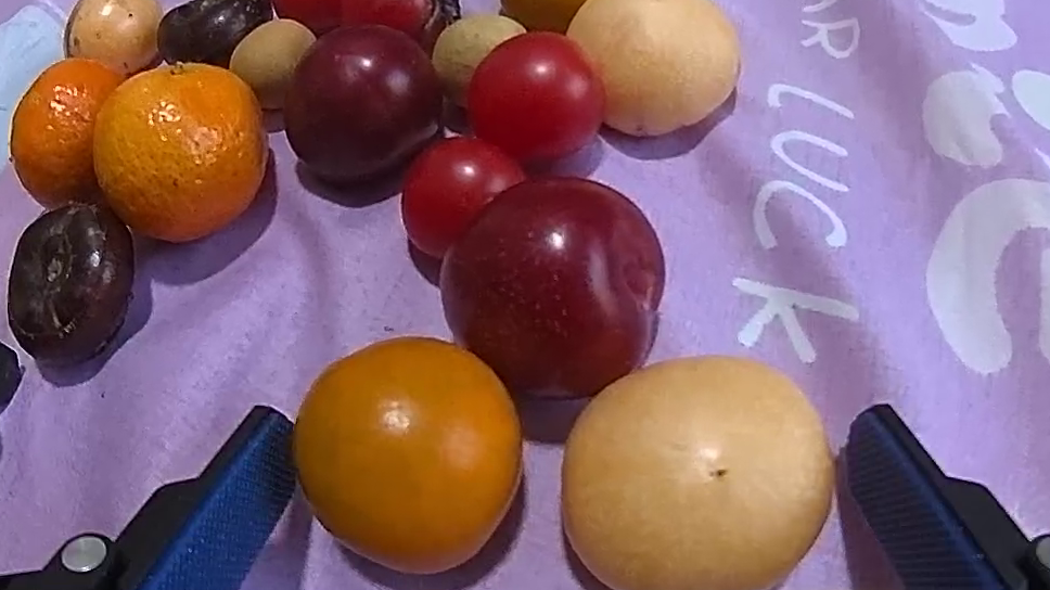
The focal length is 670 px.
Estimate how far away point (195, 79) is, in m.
0.142
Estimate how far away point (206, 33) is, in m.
0.193
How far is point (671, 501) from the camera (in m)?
0.092
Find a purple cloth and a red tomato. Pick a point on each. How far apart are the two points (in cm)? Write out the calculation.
Purple cloth: at (1004, 186), depth ≈ 13.8 cm
Red tomato: at (457, 176), depth ≈ 13.8 cm
Gap in the image plane ≈ 13.0 cm
Depth gap = 13.8 − 13.8 = 0.0 cm
Total distance = √(gap in the image plane² + depth gap²) = √(13.0² + 0.0²) = 13.0 cm
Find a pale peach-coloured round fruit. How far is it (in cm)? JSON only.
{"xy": [698, 474], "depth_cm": 9.3}
